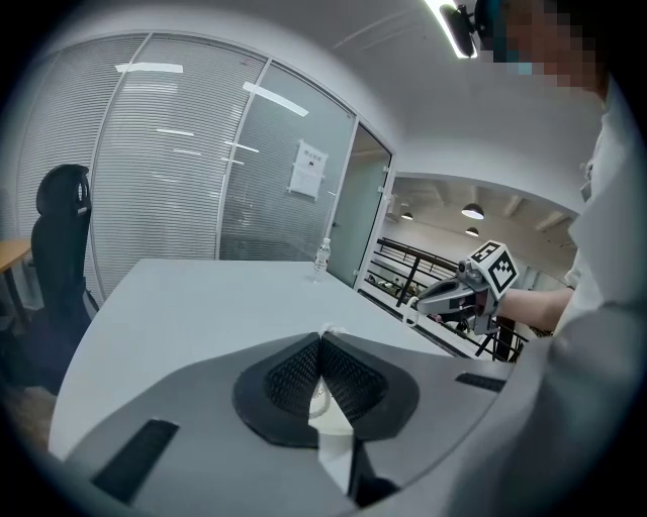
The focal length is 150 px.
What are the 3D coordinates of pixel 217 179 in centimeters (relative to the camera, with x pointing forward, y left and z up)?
(92.3, 75.7, 59.1)

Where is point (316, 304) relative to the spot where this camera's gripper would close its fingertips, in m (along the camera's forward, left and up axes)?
(0.456, 0.022, -0.120)

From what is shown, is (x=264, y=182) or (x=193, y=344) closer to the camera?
(x=193, y=344)

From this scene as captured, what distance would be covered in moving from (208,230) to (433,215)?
4.67 meters

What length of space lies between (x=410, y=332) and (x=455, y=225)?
4.19m

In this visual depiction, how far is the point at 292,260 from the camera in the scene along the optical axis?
5.191ft

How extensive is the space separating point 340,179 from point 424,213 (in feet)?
10.90

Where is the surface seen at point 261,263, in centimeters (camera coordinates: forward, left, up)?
(81.4, 32.9, -2.2)

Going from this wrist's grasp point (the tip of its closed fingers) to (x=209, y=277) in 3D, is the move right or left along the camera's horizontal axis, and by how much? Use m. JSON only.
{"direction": "left", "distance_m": 0.449}

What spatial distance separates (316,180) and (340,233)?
0.95 metres

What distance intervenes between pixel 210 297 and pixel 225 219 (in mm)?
876

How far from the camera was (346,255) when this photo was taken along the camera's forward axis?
2328 mm

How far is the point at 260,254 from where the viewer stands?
1359 mm

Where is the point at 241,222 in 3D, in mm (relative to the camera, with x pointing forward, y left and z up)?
(1154, 653, 301)

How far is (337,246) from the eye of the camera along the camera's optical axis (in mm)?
2253

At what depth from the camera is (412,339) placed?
45.7cm

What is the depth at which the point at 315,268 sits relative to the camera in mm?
743

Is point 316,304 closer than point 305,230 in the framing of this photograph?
Yes

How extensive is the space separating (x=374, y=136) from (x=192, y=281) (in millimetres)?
2376

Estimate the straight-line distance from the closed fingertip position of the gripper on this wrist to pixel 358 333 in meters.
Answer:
0.40

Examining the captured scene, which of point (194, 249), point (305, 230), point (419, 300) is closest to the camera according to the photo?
point (419, 300)

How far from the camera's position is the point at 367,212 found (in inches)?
85.45

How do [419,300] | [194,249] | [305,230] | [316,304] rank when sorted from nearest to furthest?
1. [419,300]
2. [316,304]
3. [194,249]
4. [305,230]

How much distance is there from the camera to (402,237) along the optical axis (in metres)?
4.67

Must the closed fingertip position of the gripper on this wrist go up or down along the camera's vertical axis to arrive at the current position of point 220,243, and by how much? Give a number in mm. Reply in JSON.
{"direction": "up", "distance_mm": 179}

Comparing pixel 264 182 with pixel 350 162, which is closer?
pixel 264 182

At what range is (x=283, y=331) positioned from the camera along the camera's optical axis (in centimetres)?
37.9
